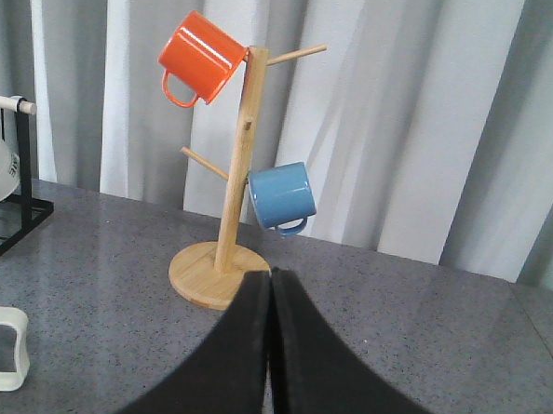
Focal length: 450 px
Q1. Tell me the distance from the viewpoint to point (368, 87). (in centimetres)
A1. 60 centimetres

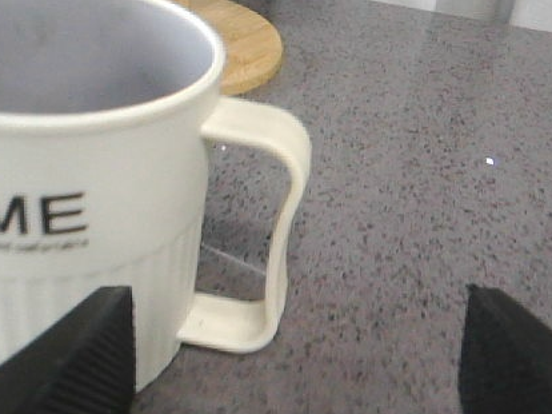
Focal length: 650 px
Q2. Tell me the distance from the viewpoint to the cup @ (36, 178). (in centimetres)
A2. 14 centimetres

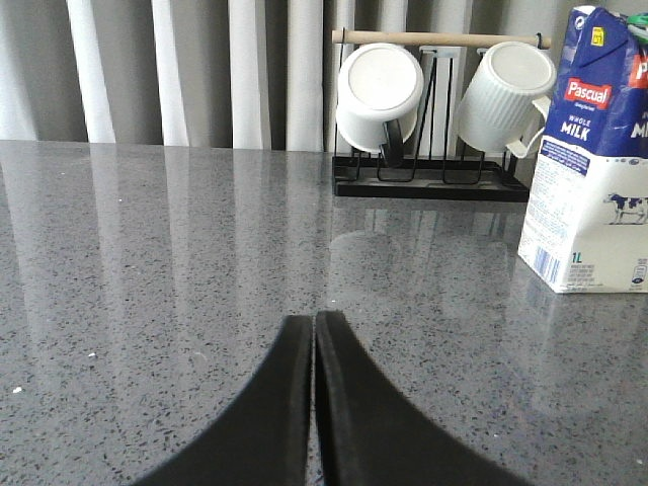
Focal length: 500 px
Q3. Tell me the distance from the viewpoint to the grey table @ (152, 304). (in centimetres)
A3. 35 centimetres

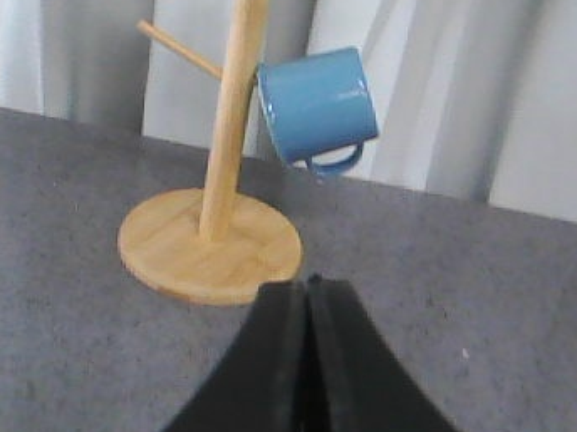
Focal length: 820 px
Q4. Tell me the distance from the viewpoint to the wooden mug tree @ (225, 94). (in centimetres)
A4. 53 centimetres

